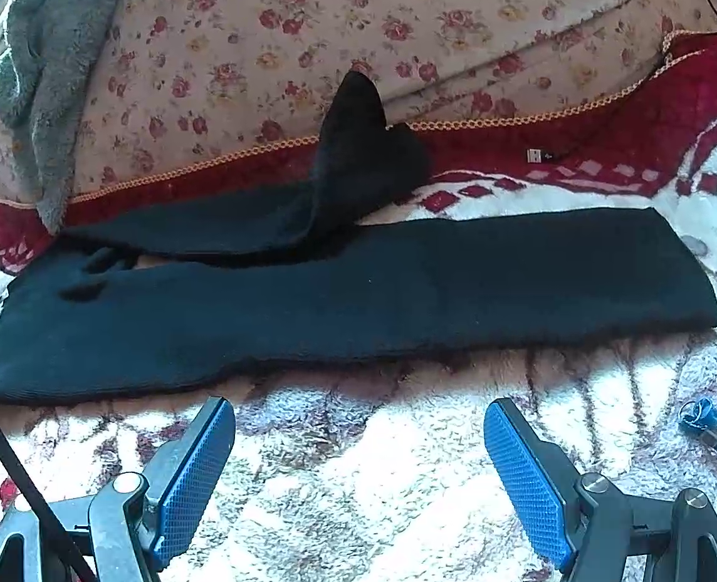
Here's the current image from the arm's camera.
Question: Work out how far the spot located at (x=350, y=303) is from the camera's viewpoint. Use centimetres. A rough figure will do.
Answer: It's about 19cm away.

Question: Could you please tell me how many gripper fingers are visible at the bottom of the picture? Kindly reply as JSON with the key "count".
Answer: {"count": 2}

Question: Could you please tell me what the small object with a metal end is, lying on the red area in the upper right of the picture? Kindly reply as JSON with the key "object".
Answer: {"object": "USB plug on a cable"}

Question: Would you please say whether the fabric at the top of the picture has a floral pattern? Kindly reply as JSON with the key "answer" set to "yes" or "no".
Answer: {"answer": "yes"}

